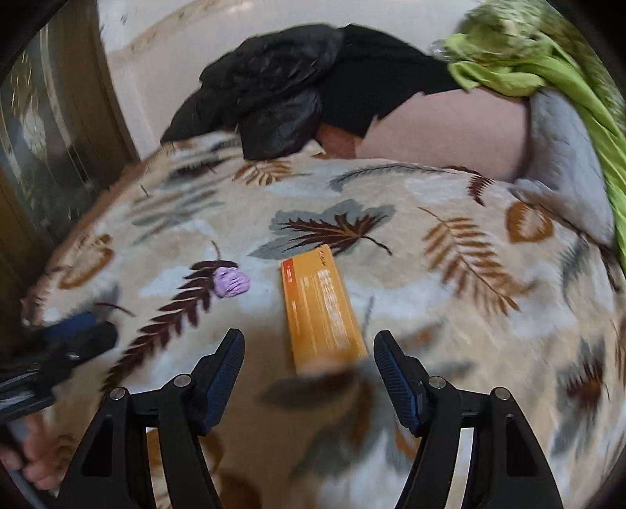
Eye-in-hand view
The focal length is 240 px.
Query: How far is the orange carton at (321, 305) from where the picture was taken (centimetres)? Just the number.
Result: 16.7
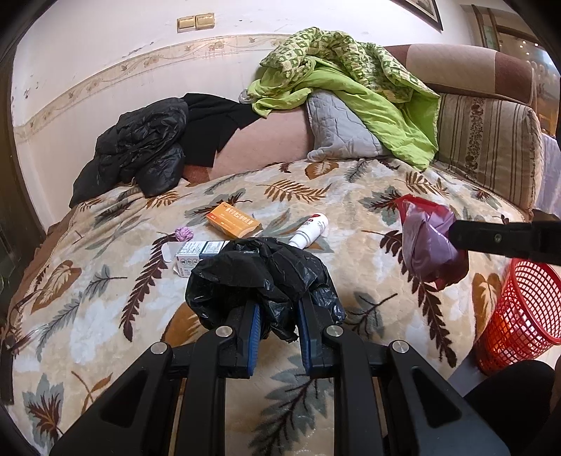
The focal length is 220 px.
Query: How far is the orange box at (233, 222) from where the picture was taken (centimetres)? Just the number.
Result: 30.0
